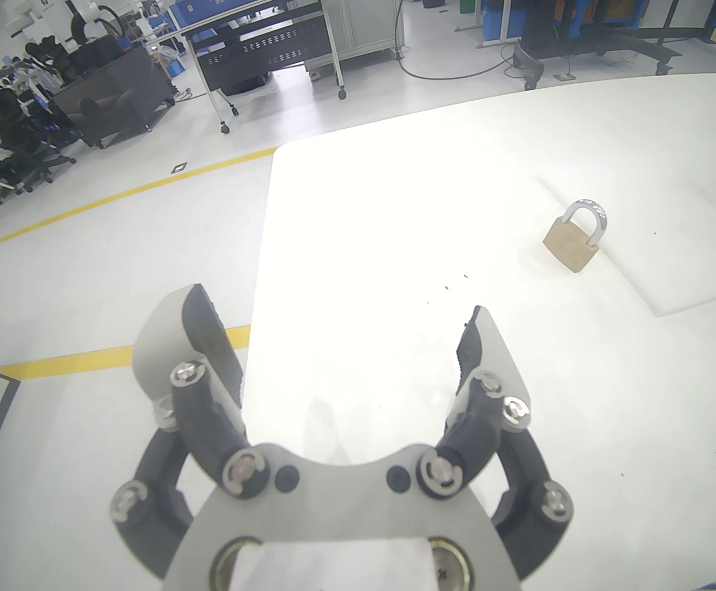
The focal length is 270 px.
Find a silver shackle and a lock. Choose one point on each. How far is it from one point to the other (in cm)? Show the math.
Silver shackle: at (593, 240), depth ≈ 22.5 cm
Lock: at (565, 239), depth ≈ 24.0 cm
Gap in the image plane ≈ 1.5 cm
Depth gap = 24.0 - 22.5 = 1.5 cm
Distance = √(gap in the image plane² + depth gap²) = √(1.5² + 1.5²) = 2.1 cm
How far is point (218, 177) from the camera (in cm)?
201.7
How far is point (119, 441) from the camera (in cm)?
107.5
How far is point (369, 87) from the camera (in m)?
2.33
